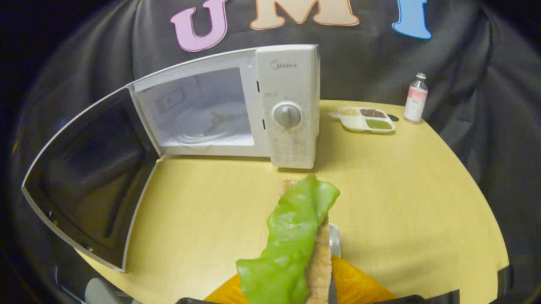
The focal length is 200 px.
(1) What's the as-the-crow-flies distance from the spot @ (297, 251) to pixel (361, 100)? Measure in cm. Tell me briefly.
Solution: Straight line: 73.6 cm.
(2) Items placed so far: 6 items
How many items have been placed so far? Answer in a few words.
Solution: 6 items
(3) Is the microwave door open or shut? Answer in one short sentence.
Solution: The microwave door is open.
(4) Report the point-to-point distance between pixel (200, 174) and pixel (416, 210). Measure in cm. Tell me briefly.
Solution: Looks like 46.3 cm.
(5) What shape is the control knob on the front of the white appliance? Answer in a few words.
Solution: Round
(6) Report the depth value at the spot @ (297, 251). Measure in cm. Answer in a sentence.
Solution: I'd say 8.4 cm.
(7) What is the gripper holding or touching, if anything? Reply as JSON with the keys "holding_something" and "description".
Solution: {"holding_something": true, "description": "a long brown, bread-like item with a green, leaf-like piece on it"}
